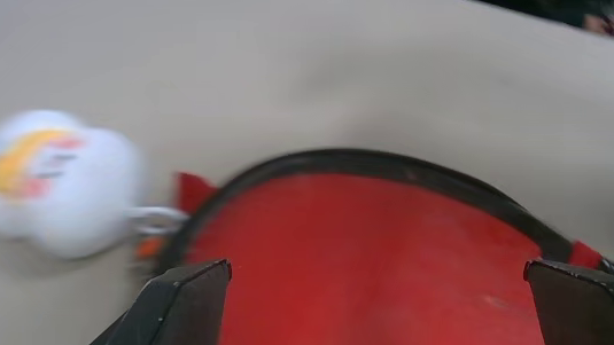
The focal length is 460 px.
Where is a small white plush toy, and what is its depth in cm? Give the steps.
Location: (61, 185)
Edge pixels: (42, 248), (82, 124)
Size in the image = sqrt((82 - 42)**2 + (248 - 124)**2) = 130 px
True size ~ 5.6 cm
Distance from the camera = focal length * true size / size in the image = 460 * 5.6 / 130 = 19.8 cm
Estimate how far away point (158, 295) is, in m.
0.074
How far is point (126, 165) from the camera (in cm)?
19.7
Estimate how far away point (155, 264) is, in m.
0.190
